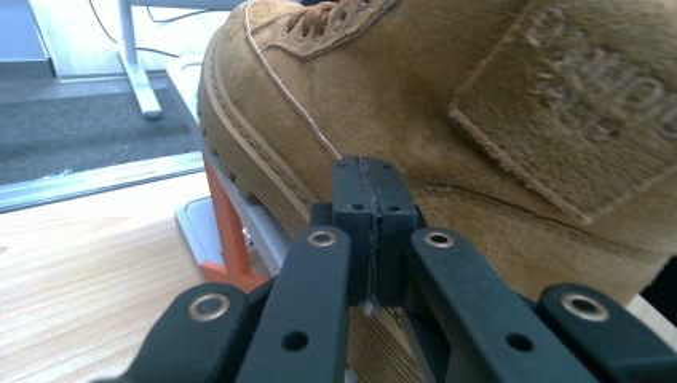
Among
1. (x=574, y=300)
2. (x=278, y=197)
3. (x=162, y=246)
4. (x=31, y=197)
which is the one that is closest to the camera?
(x=574, y=300)

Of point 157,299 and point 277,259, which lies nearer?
point 277,259

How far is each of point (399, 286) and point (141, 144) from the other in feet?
4.414

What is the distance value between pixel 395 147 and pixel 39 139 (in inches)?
54.63

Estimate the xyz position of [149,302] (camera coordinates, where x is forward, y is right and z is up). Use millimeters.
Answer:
(295, -162, -95)

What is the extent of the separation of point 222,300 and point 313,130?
0.105 metres

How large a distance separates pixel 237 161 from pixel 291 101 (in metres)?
0.043

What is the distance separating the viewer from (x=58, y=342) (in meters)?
0.258

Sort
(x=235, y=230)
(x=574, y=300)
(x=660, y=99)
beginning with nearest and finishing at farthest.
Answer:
(x=574, y=300)
(x=660, y=99)
(x=235, y=230)

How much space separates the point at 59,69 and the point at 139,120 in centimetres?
39.4

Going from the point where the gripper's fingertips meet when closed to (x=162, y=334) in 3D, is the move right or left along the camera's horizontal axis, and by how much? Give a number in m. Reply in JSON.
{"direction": "left", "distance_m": 0.032}

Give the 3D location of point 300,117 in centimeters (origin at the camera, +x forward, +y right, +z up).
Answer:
(15.8, -1.7, 3.4)

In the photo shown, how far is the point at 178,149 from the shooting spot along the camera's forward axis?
125.0 centimetres

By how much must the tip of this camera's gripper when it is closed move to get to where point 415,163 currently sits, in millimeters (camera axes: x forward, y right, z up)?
(15, 23, 5)

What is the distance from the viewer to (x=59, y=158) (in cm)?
107.9

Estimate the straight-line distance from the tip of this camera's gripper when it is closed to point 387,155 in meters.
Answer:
0.031

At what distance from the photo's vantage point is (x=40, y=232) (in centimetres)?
30.8

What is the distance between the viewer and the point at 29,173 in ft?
3.337

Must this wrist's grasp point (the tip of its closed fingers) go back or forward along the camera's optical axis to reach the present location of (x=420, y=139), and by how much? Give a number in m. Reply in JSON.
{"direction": "forward", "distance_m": 0.023}

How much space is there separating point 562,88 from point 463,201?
43 mm

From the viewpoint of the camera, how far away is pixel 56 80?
128.7 cm

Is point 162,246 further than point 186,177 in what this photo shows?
No

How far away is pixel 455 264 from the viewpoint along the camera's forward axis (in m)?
0.069

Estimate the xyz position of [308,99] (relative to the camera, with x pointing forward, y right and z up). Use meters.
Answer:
(0.157, -0.013, 0.042)

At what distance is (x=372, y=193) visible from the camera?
0.312 ft

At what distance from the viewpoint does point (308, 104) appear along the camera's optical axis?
157 millimetres

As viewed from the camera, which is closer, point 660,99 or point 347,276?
point 347,276
